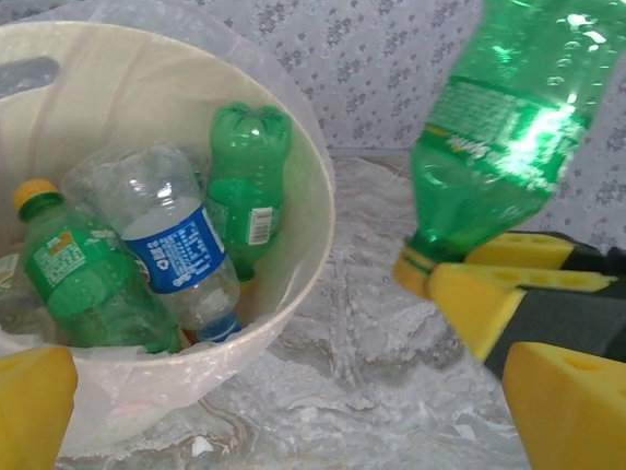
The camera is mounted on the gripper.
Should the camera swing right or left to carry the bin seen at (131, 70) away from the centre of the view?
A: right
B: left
A

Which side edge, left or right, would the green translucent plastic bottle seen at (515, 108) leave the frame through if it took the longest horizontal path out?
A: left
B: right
A

